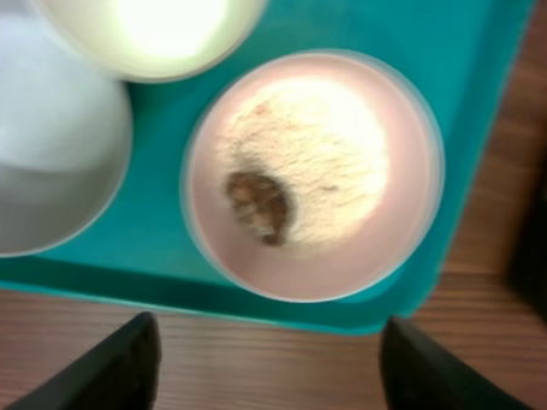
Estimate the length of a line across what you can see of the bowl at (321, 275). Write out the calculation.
True size ~ 14.1 cm
Opposite edges: (312, 52), (312, 301)
Size in pixels = 301 - 52 = 249 px
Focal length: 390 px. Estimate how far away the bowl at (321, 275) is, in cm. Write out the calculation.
Distance from the camera = focal length * true size / size in pixels = 390 * 14.1 / 249 = 22.1 cm
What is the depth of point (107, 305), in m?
0.249
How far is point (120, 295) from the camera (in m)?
0.236
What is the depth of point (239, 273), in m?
0.215
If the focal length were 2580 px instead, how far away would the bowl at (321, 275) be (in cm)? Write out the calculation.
Distance from the camera = focal length * true size / size in pixels = 2580 * 14.1 / 249 = 146.1 cm
